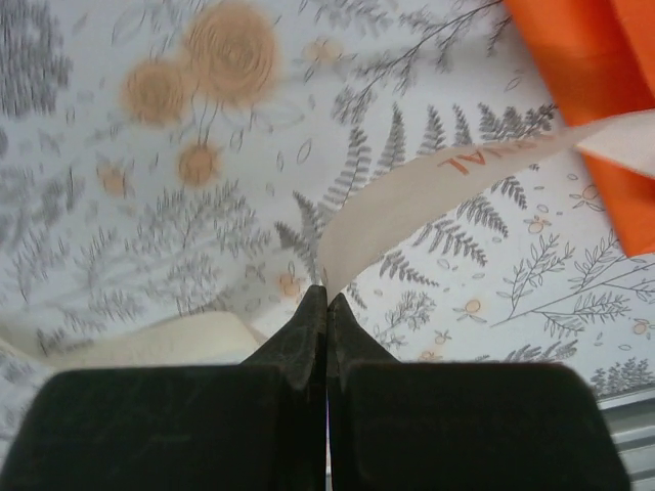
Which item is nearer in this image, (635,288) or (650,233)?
(650,233)

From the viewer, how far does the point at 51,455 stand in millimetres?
29

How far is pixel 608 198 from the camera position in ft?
0.683

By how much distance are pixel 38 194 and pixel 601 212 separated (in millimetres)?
304

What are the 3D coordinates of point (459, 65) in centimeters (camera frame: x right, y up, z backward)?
(6.7, 8.9, -19.6)

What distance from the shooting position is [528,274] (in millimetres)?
230

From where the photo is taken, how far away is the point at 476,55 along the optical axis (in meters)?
0.194

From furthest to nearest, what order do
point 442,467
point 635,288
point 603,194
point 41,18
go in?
point 635,288, point 603,194, point 41,18, point 442,467

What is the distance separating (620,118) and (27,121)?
0.282m

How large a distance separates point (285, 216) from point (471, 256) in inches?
4.20

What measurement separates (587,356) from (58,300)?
319 mm

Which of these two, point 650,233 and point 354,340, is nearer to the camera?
point 354,340

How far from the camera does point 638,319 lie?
241mm

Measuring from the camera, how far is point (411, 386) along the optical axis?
0.106 ft

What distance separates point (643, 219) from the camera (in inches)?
8.24

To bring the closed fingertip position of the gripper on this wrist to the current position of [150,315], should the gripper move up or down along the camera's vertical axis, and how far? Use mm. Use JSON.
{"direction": "down", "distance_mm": 22}

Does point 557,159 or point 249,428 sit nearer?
point 249,428

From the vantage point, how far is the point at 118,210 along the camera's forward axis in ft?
0.698

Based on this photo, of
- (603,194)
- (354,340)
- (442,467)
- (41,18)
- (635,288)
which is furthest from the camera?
(635,288)

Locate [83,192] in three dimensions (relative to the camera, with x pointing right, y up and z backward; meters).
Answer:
(-0.127, 0.028, -0.209)

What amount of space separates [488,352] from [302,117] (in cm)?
17.7

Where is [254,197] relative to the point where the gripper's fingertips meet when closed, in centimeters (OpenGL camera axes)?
(-3.8, 4.4, -6.3)

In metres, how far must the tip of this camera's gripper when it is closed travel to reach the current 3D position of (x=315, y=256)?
0.075

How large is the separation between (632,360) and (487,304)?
0.106 m

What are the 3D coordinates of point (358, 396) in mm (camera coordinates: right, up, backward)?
(3, -13, -36)

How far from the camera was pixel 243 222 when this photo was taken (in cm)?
21.6

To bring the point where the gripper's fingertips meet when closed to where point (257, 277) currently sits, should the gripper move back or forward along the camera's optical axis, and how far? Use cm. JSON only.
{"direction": "forward", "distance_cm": 7.7}
